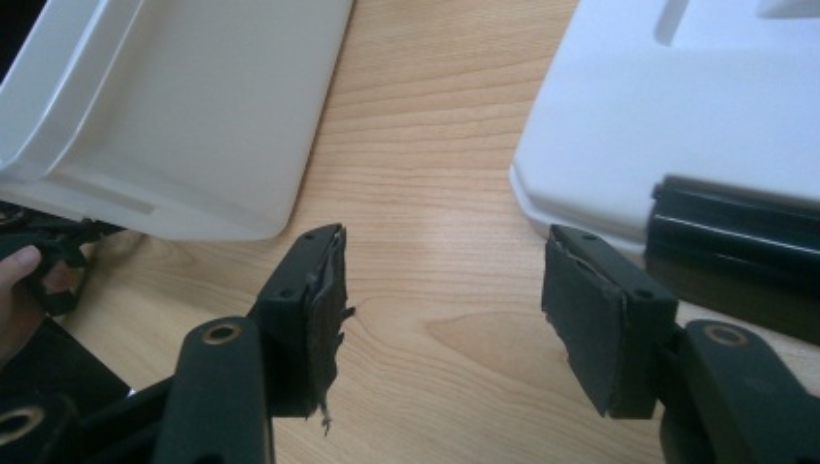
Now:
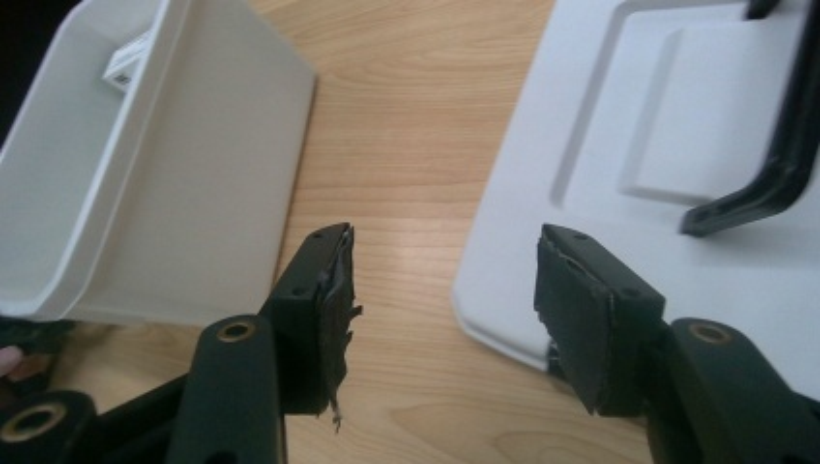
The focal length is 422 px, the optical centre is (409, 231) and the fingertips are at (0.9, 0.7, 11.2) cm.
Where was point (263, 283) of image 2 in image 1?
[294, 181]
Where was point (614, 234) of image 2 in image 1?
[745, 66]
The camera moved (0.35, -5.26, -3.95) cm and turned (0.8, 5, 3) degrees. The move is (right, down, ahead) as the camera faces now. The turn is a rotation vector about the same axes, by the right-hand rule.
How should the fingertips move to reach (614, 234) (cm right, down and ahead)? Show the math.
Match in image 1: (745, 66)
Lens distortion: small
Without the rotation = (745, 66) rotated by (-0.8, -5, -3) degrees = (679, 67)
Parallax in y = 67 - 234 = -167 px
Pixels from centre = 67 - 231 = -164 px
Depth = (focal length × move down - pixels from centre × move ahead) / parallax = (422 × (-5.26) - (-164) × (-3.95)) / (-167) = (-2219.72 - 647.8) / (-167) = -2867.52 / (-167) = 17.2 cm
Right of the camera = (x - centre x) × depth / focal length = (614 - 409) × 17.2 / 422 = 8.4 cm
Down from the camera = (y - centre y) × depth / focal length = (234 - 231) × 17.2 / 422 = 0.1 cm
Offset = (right, down, depth) - fingertips = (8.4, 0.1, 17.2) - (0.9, 0.7, 11.2) = (7.5, -0.6, 6.0) cm
Is that point where the fingertips would close? no
